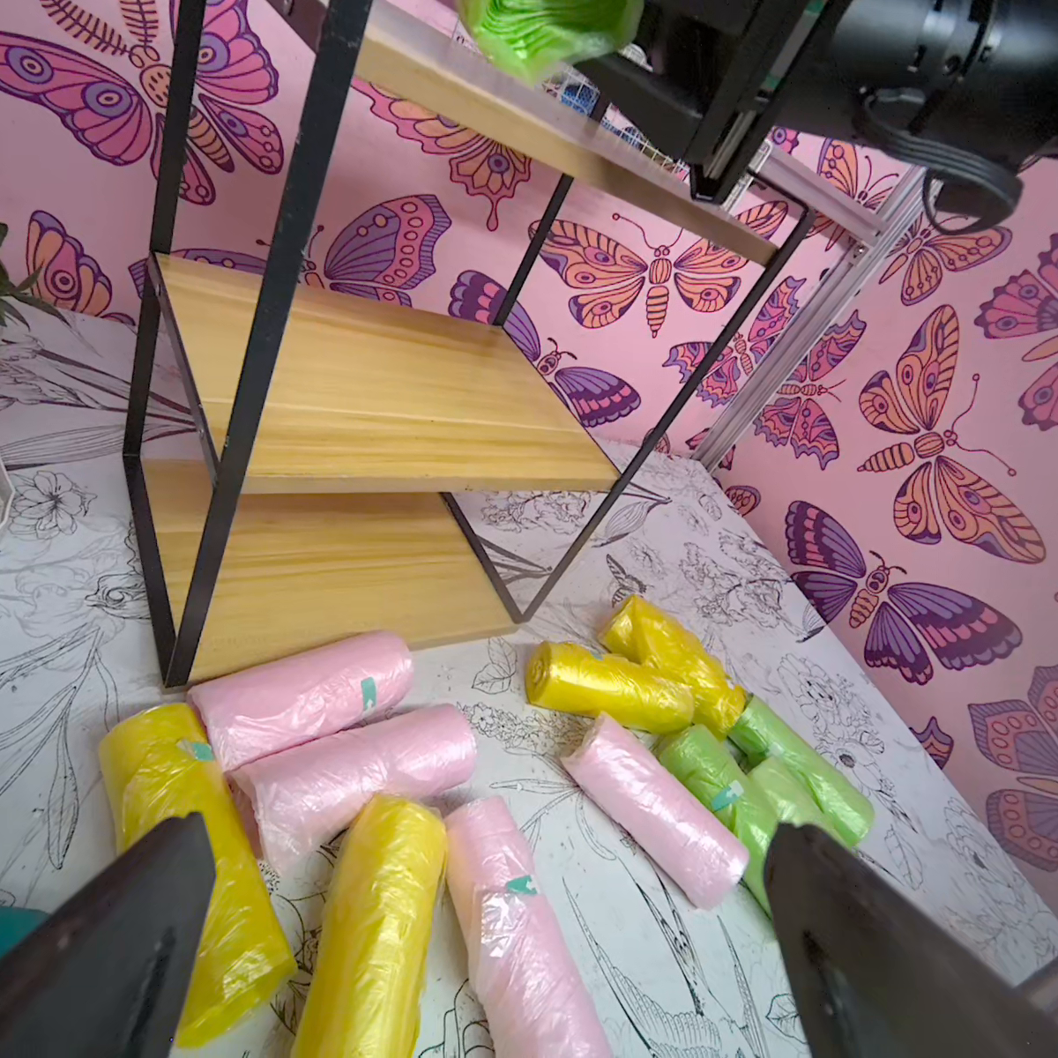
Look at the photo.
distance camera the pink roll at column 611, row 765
0.433 m
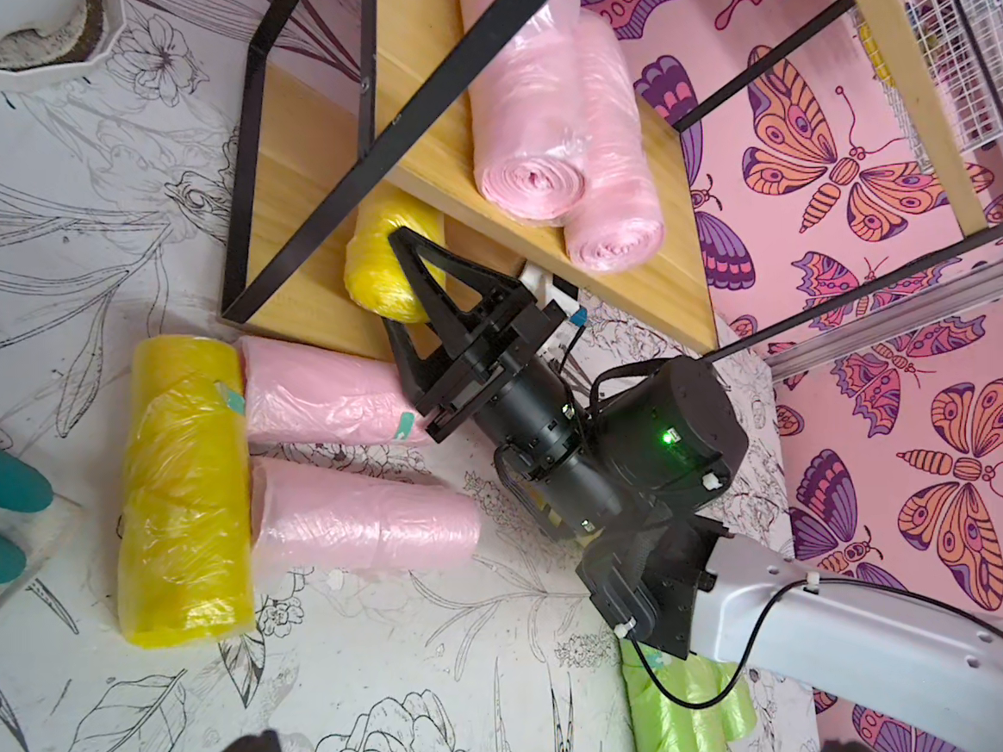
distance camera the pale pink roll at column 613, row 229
0.300 m
